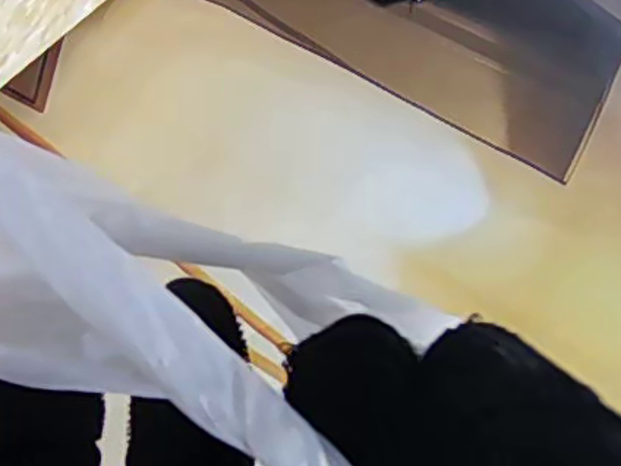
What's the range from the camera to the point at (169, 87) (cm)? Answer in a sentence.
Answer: The point at (169, 87) sits 65.6 centimetres from the camera.
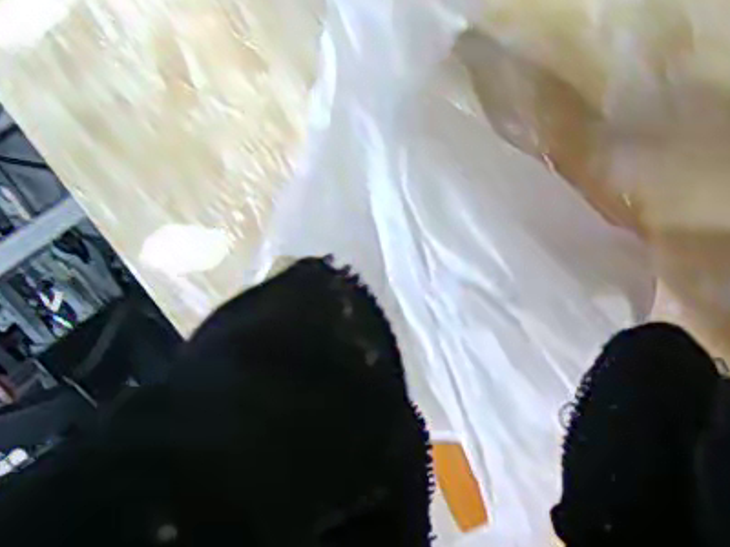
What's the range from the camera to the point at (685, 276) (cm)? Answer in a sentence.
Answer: The point at (685, 276) sits 31.5 centimetres from the camera.
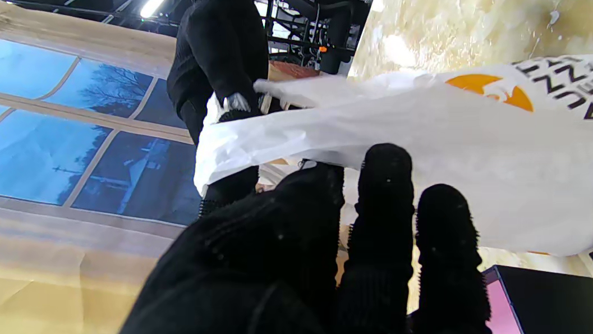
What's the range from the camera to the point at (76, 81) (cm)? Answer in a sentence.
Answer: The point at (76, 81) sits 81.8 centimetres from the camera.
